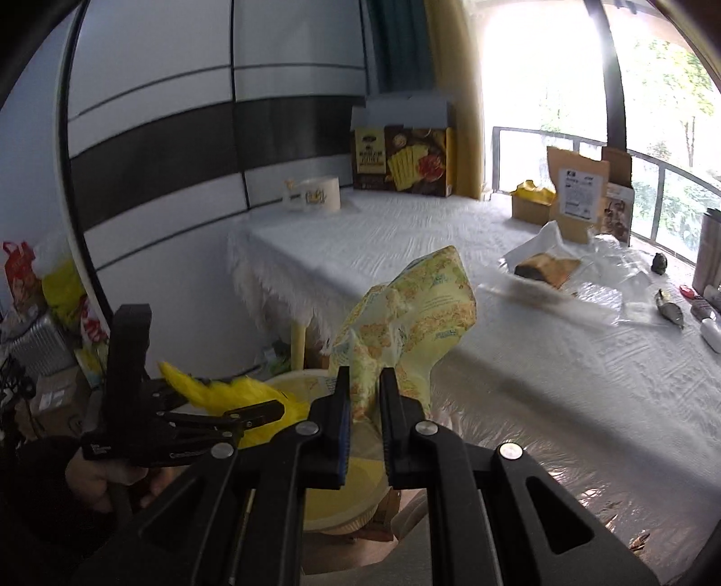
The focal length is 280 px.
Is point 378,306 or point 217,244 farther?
point 217,244

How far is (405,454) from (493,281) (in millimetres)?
286

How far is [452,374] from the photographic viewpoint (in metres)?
0.22

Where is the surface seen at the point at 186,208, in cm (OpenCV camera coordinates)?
(-52.9, -27.8, 66.3)

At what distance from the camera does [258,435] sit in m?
0.19

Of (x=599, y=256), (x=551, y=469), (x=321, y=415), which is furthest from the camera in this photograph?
(x=599, y=256)

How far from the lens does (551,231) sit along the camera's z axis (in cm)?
28.4

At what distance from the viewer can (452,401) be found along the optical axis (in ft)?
0.75

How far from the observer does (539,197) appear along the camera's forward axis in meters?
0.52

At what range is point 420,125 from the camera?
67.9 centimetres

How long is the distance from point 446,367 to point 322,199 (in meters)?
0.52

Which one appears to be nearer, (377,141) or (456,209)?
(456,209)

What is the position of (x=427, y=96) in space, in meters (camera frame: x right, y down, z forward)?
(0.198, -0.649, 0.682)

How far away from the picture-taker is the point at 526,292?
26.4cm

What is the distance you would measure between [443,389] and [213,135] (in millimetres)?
867

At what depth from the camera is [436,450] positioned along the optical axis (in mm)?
67

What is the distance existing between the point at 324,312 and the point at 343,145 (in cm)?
81.3
